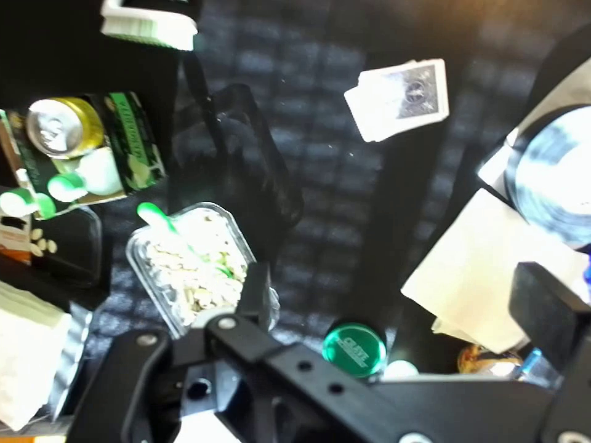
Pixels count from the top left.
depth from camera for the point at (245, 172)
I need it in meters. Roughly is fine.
0.59 m
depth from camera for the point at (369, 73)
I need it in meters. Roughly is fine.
0.53 m
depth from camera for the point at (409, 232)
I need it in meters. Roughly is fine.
0.58 m
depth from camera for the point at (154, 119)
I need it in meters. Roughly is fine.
0.58 m
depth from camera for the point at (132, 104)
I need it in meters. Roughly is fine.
0.54 m
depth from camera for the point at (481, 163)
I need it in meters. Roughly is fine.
0.54 m
